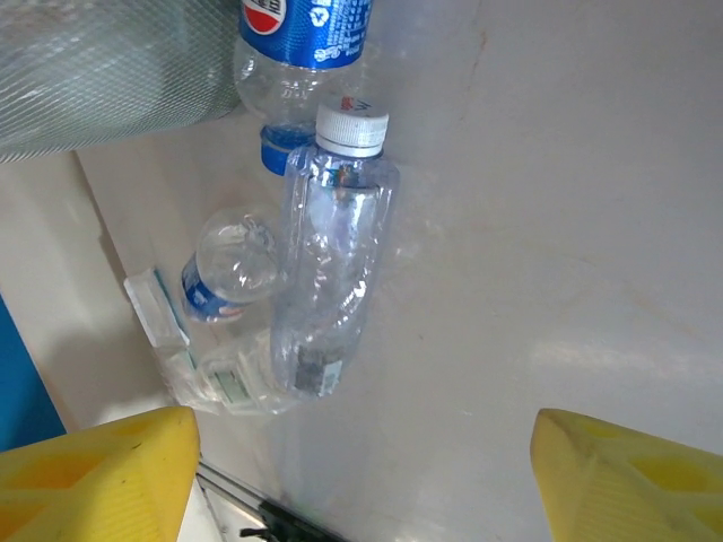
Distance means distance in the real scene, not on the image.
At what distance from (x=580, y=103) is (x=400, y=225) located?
105 millimetres

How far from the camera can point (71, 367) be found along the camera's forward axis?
0.587m

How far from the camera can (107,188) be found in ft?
1.731

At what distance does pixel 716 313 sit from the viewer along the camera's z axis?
155 mm

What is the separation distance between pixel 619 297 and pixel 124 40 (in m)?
0.230

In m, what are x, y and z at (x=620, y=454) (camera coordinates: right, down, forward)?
(0.042, 0.030, 0.071)

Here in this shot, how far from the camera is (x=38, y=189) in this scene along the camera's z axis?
1.888 ft

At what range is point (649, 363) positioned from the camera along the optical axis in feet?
0.576

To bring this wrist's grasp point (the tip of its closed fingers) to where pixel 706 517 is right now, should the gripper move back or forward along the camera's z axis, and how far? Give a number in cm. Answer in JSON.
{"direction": "back", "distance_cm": 3.7}

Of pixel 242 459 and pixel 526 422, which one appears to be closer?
pixel 526 422

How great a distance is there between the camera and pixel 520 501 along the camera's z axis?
9.78 inches

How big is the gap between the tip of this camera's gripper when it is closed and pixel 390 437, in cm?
23.3

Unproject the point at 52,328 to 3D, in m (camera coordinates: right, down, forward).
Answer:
(-0.401, 0.075, 0.575)

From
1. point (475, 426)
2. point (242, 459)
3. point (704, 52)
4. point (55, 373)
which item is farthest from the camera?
point (55, 373)

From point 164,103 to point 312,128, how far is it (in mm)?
81

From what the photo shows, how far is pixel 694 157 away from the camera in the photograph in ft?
0.473

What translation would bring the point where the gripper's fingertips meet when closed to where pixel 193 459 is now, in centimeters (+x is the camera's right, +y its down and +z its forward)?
(-3.6, 0.6, -0.1)

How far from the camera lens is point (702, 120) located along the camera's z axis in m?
0.140

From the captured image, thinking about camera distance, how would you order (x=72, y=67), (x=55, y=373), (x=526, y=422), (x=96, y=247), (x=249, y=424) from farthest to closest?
(x=96, y=247)
(x=55, y=373)
(x=249, y=424)
(x=526, y=422)
(x=72, y=67)

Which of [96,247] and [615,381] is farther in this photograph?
[96,247]

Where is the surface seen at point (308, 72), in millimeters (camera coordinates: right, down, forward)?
(-22, -85, 190)

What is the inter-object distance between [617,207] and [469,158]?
0.064 m

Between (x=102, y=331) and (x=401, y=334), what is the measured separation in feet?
1.712

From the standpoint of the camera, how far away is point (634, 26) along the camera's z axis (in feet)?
0.469

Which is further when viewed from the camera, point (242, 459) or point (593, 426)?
point (242, 459)

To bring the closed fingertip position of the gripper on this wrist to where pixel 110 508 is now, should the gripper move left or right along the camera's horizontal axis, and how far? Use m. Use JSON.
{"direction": "left", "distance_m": 0.037}

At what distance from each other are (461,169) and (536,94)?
45 mm
